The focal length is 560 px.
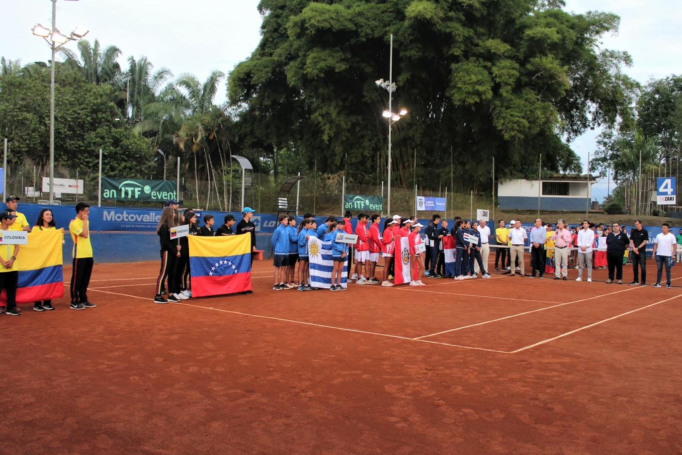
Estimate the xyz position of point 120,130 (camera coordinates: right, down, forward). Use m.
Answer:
(-12.58, -5.55, 32.02)

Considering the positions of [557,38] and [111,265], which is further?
[557,38]

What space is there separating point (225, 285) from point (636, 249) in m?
11.2

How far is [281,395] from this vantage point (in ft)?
16.7

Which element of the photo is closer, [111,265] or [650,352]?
[650,352]

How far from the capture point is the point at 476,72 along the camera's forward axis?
3124 cm

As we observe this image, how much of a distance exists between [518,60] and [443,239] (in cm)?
2113

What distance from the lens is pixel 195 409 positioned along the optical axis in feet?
15.5

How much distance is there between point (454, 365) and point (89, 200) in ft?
54.6

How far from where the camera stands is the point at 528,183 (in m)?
39.8

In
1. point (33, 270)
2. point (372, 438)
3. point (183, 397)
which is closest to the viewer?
point (372, 438)

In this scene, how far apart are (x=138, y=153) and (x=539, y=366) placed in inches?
1210

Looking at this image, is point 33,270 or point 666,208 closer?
point 33,270

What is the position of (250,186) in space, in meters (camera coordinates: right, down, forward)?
(-3.98, -1.80, 24.72)

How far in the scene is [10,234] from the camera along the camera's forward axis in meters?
8.65

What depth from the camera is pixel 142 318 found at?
8800 mm

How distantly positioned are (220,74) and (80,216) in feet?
117

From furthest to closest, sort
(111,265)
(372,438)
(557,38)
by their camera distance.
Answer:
(557,38), (111,265), (372,438)

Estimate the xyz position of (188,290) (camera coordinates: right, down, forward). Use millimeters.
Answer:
(-3176, 1308, 11694)

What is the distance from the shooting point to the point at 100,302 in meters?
10.4

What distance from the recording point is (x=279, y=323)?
339 inches

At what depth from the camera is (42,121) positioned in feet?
95.6

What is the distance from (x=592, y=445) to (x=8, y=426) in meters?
4.38
